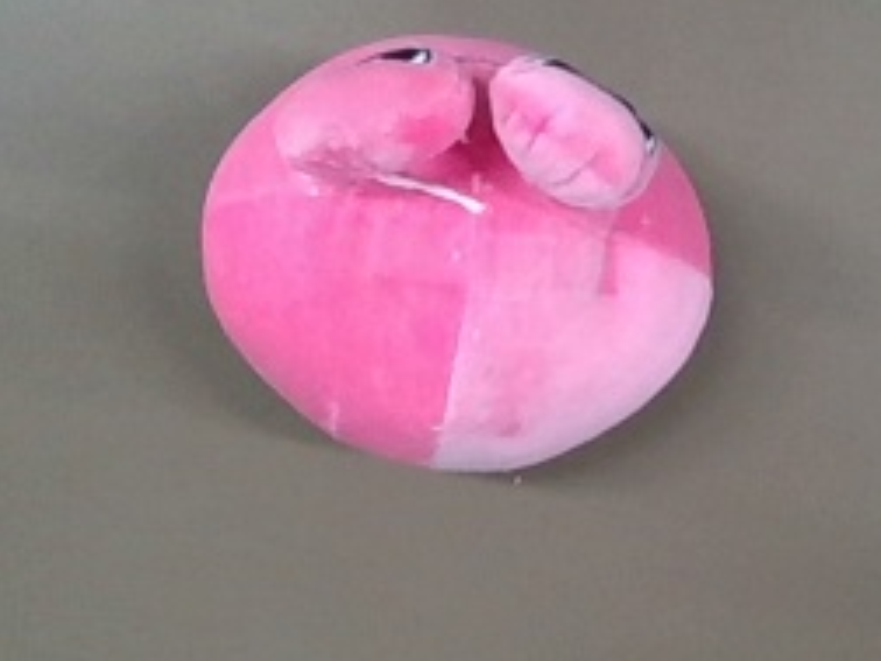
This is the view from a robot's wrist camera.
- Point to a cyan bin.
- I can't tell, because I don't see any cyan bin.
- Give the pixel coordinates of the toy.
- column 459, row 253
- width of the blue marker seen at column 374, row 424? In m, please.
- This photo doesn't show any blue marker.
